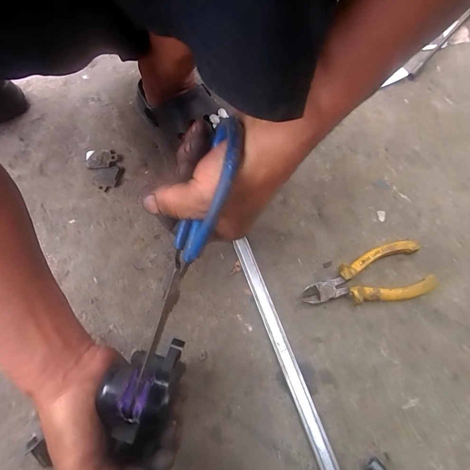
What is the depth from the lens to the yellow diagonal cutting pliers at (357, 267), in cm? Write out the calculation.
Edges: (313, 304), (432, 275)
Physical size across the view ~ 13.6 cm
Size in pixels = sqrt((432 - 313)**2 + (304 - 275)**2) = 122 px
Focal length ~ 310 px
Distance = focal length * physical size / size in pixels = 310 * 13.6 / 122 = 34.6 cm
